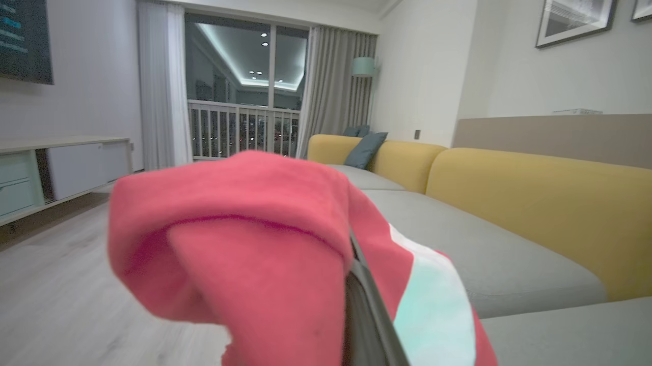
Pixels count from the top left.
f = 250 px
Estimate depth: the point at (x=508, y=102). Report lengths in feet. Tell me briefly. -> 6.9 feet, roughly.
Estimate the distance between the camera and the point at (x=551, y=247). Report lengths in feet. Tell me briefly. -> About 3.2 feet.
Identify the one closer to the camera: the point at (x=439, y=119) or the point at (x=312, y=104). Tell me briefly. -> The point at (x=439, y=119) is nearer the lens.
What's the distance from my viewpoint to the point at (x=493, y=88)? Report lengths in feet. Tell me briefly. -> The depth is 7.4 feet.
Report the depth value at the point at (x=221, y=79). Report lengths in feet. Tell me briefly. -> Somewhere near 13.7 feet.
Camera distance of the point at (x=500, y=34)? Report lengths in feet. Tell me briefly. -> The depth is 7.2 feet.
